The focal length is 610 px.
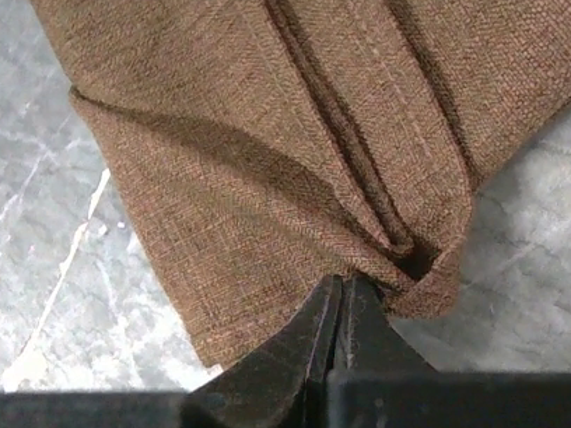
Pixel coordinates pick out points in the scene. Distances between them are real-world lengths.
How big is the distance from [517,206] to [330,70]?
57mm

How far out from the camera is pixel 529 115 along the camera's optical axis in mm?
122

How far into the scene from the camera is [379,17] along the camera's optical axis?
5.59 inches

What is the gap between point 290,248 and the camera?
15.8 cm

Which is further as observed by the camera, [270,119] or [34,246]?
[34,246]

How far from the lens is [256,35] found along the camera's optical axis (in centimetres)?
16.3

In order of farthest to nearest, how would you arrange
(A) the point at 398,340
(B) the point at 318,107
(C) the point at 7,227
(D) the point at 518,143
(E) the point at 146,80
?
(C) the point at 7,227
(E) the point at 146,80
(B) the point at 318,107
(D) the point at 518,143
(A) the point at 398,340

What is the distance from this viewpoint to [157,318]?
0.663 ft

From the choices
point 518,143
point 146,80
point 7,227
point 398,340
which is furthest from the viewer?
point 7,227

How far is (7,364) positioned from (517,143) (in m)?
0.212

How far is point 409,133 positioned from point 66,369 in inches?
6.21

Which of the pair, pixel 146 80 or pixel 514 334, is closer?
pixel 514 334

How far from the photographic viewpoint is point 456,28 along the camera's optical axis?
131 millimetres

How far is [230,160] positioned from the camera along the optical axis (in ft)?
0.533

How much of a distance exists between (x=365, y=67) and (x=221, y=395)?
94mm

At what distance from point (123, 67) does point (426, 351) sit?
11.6cm

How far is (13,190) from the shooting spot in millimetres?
242

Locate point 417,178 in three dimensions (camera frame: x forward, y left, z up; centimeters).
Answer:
(13.9, -3.1, 0.8)

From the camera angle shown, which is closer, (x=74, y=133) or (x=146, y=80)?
(x=146, y=80)

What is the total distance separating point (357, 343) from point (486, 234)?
0.192 feet

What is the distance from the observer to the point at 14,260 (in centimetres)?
24.3

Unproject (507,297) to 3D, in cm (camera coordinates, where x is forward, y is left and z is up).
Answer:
(13.7, -5.2, -2.0)

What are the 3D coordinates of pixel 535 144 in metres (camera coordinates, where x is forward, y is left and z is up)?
(0.132, -0.057, 0.016)
